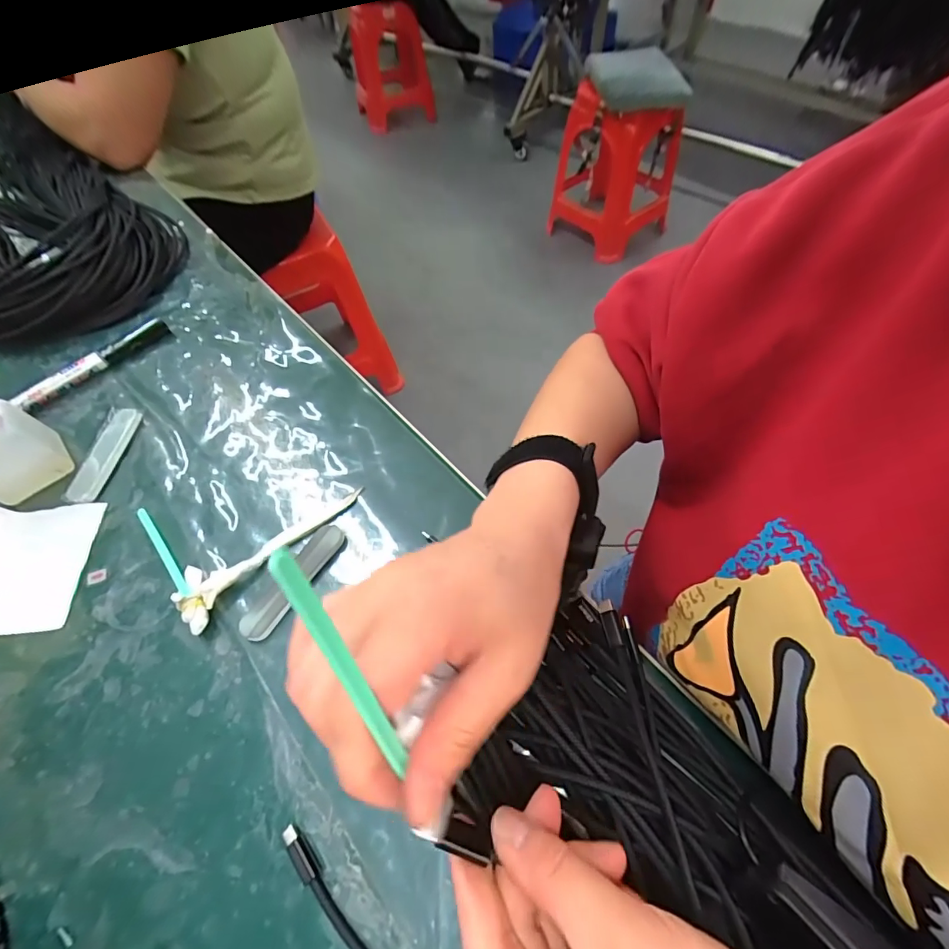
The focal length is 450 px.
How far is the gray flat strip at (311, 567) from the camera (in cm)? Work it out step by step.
Opposite edges: (339, 527), (245, 639)
Real span ≈ 9.7 cm
Span in pixels = √((339 − 245)² + (639 − 527)²) = 146 px
Distance = focal length × real span / span in pixels = 450 × 9.7 / 146 = 29.9 cm
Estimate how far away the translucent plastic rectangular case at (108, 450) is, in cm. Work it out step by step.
Opposite edges: (132, 408), (77, 503)
Real span ≈ 8.8 cm
Span in pixels = √((132 − 77)² + (503 − 408)²) = 110 px
Distance = focal length × real span / span in pixels = 450 × 8.8 / 110 = 36.0 cm
